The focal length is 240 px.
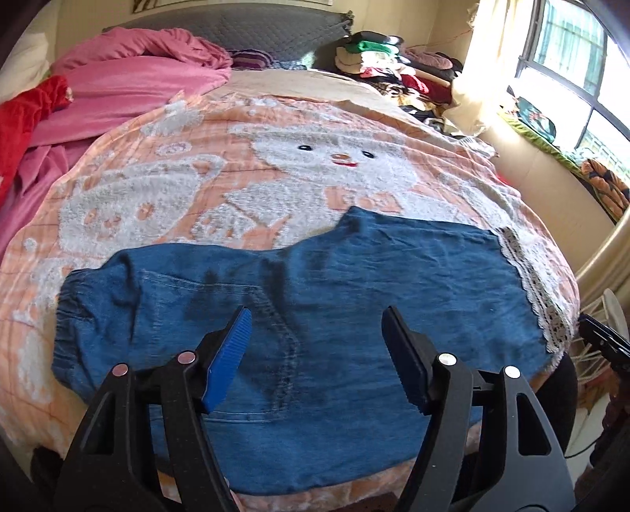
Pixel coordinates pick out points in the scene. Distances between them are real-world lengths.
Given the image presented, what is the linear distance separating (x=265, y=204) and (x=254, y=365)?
0.578 feet

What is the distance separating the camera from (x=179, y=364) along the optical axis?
0.218 feet

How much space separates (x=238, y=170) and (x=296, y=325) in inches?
8.88

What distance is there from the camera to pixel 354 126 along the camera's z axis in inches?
20.62

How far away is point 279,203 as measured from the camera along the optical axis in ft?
0.88

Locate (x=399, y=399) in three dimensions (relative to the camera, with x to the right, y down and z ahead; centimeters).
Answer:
(6.4, 11.0, 14.8)

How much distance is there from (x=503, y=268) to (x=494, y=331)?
0.10 meters

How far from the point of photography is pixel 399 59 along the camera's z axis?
133.0 cm

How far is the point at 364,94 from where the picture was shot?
0.95 metres

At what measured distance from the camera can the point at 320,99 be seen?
0.70 metres

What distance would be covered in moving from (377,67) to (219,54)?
1130 mm

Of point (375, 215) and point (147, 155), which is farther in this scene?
point (147, 155)

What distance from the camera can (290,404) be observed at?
134 millimetres

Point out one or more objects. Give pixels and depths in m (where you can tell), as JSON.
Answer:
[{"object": "blue denim pants", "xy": [354, 284], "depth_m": 0.196}, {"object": "pink quilt", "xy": [130, 87]}, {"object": "red cloth", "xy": [24, 114]}, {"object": "orange-and-white bear-pattern blanket", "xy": [315, 166], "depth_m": 0.331}]

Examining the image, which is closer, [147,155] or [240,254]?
[240,254]

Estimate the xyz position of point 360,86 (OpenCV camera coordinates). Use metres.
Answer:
(0.264, -0.930, 1.125)

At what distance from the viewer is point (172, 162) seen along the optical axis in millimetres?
284

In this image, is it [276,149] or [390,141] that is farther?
[390,141]
